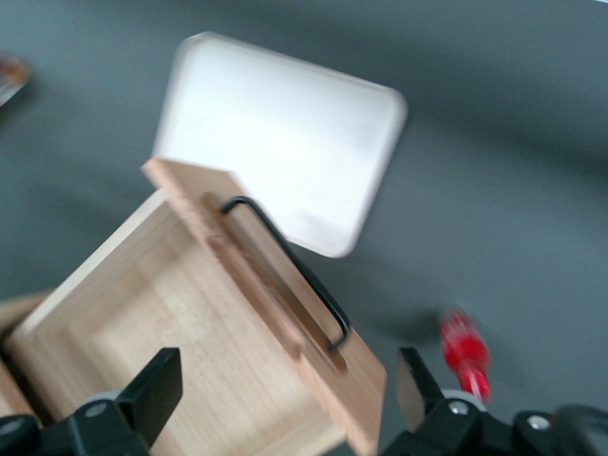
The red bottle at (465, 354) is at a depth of 41.3 cm.
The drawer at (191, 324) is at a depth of 42.1 cm.
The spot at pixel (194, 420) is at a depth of 43.0 cm.
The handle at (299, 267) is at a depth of 31.6 cm.
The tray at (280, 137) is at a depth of 58.2 cm.
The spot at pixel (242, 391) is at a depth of 41.2 cm.
